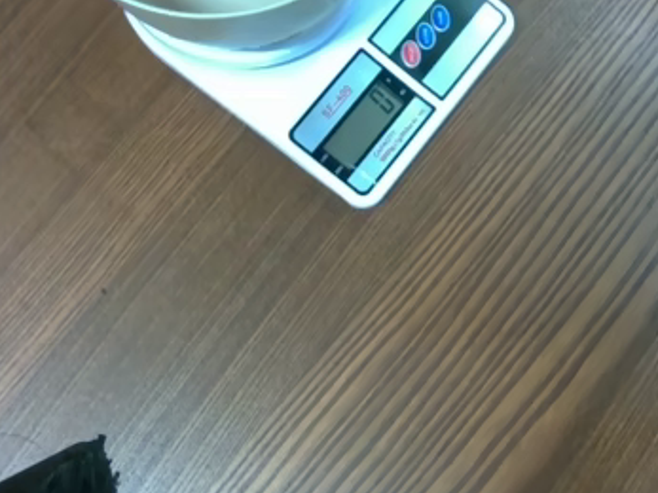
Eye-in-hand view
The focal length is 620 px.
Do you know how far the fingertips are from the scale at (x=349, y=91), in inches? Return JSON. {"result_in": 11.2}
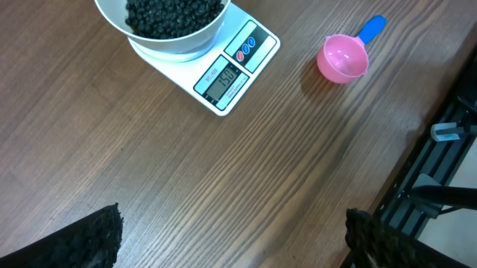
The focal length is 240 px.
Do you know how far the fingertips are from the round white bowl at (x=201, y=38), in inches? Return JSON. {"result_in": 9.9}
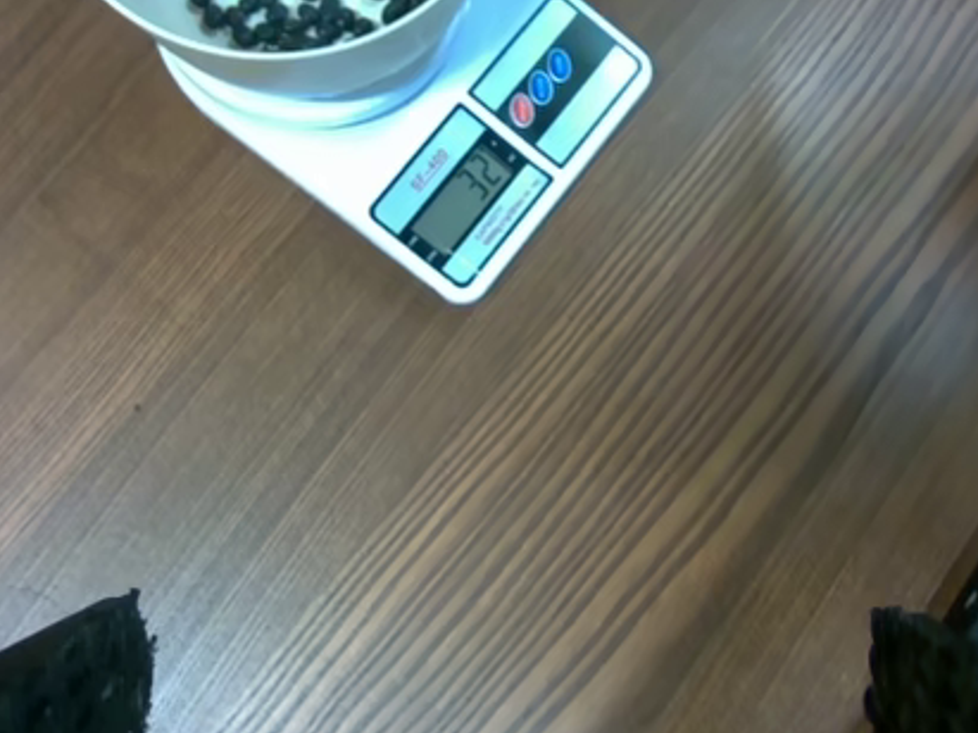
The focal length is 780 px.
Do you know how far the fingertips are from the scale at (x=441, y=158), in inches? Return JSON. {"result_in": 11.2}
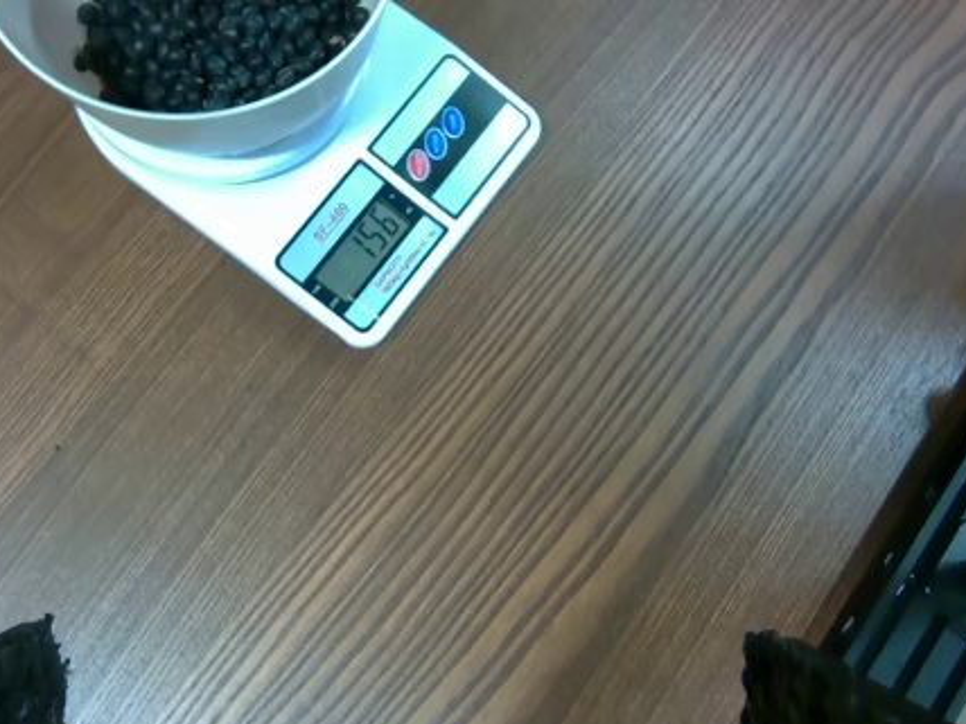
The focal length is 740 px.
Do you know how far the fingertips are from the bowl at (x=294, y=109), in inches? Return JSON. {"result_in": 9.7}
